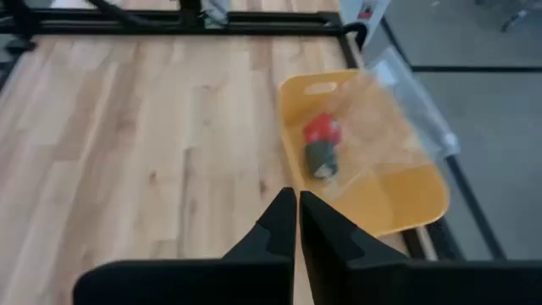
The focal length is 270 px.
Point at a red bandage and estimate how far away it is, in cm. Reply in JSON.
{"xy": [322, 128], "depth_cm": 46.6}
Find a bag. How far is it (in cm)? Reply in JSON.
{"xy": [385, 107], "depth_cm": 42.2}
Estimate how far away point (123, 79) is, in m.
0.57
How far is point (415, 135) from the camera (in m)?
0.39
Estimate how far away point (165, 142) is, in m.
0.50
